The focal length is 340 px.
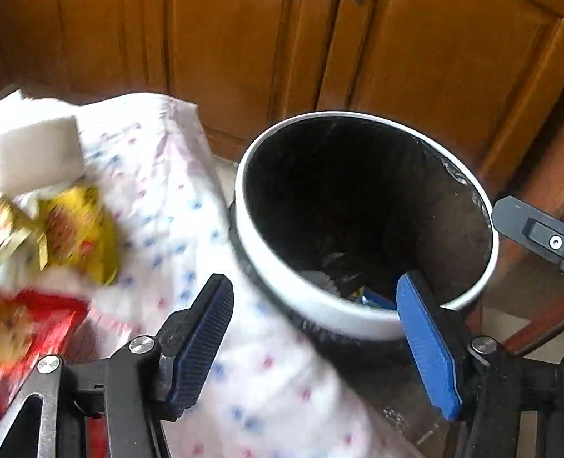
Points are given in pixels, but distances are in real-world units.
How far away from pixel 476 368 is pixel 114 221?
22.4 centimetres

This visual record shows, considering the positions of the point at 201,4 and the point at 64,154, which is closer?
the point at 64,154

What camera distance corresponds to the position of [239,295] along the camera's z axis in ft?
0.65

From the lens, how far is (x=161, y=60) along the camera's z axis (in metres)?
0.72

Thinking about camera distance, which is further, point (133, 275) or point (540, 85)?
point (540, 85)

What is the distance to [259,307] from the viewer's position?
0.20 meters

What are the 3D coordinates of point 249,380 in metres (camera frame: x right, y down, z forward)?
(-0.019, 0.081, 0.171)

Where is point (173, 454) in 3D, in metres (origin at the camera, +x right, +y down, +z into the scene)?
(-0.057, 0.115, 0.140)

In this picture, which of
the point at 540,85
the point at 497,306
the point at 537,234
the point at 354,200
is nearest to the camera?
the point at 537,234

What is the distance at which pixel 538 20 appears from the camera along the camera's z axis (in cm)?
36.4

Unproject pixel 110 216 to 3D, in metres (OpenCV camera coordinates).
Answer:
(-0.118, -0.006, 0.215)

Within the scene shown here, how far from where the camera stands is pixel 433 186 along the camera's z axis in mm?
292

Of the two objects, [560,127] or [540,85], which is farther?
[560,127]

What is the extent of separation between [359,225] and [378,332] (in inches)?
8.22

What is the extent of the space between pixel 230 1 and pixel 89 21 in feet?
1.52

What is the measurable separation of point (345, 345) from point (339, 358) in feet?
0.04

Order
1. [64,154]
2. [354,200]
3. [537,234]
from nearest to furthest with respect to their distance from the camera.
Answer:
[537,234], [64,154], [354,200]

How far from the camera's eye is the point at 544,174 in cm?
55.8

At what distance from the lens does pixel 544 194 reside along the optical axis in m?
0.55

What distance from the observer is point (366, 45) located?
21.15 inches

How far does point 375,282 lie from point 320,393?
0.25 m

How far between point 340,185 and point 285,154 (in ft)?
0.27

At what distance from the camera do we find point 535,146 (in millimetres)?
576
